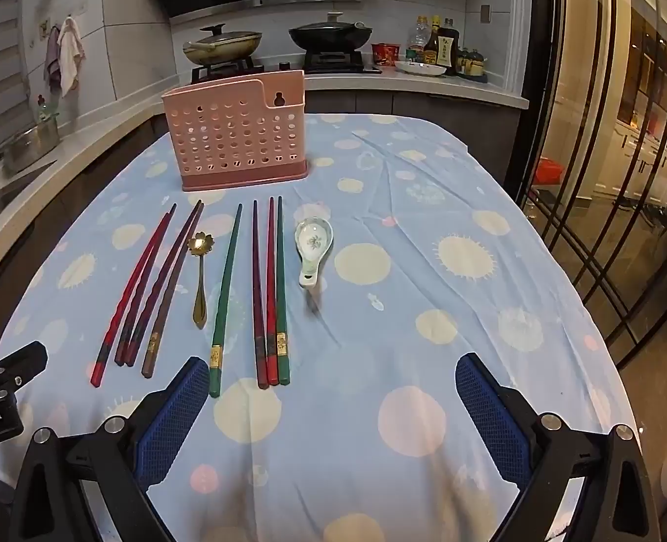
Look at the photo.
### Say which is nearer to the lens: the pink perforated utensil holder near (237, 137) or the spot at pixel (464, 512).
Looking at the pink perforated utensil holder near (237, 137) and the spot at pixel (464, 512), the camera sits closer to the spot at pixel (464, 512).

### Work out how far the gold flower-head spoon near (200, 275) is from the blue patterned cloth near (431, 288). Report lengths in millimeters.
The distance of the gold flower-head spoon near (200, 275) from the blue patterned cloth near (431, 288) is about 214 millimetres.

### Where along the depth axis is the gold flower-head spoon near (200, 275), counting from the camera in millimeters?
The gold flower-head spoon near (200, 275) appears at a camera distance of 272 millimetres.

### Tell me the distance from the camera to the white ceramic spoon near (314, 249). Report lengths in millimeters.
The photo places the white ceramic spoon near (314, 249) at a depth of 293 millimetres.

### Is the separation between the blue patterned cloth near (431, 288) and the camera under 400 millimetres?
Yes.

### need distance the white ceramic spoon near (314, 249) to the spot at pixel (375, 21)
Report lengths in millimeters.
A straight line from the white ceramic spoon near (314, 249) to the spot at pixel (375, 21) would be 1424 millimetres long.

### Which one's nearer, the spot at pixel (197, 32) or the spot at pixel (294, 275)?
Depth-wise, of the spot at pixel (197, 32) and the spot at pixel (294, 275), the nearer is the spot at pixel (294, 275).

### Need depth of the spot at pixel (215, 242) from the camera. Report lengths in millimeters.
From the viewpoint of this photo, the spot at pixel (215, 242) is 308 millimetres away.

